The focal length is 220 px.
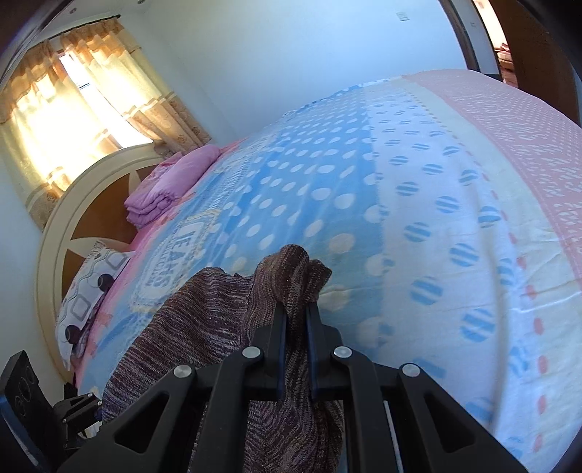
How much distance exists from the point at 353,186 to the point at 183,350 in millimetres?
293

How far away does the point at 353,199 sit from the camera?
29.0 centimetres

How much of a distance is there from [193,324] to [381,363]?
16.1cm

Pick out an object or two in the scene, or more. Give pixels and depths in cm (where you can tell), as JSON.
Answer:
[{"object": "curved headboard", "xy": [72, 204]}, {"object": "folded pink blanket", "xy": [167, 185], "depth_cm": 92.0}]

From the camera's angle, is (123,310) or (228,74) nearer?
(123,310)

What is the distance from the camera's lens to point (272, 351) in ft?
0.254

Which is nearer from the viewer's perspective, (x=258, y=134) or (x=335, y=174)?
(x=335, y=174)

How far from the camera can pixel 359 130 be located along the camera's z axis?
446 mm

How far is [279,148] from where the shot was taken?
62.8 centimetres

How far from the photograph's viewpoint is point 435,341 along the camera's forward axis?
13.4cm

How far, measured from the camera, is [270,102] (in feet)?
5.864

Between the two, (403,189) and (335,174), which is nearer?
(403,189)

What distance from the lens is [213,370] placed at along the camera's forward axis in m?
0.069

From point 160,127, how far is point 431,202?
1683 mm

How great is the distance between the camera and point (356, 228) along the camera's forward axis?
0.255 m

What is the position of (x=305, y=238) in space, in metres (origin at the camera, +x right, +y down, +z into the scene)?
(0.015, -0.017, 0.294)

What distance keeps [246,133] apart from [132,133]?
4.182 feet

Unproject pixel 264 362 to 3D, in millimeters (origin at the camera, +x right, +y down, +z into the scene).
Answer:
(-10, 40, 72)
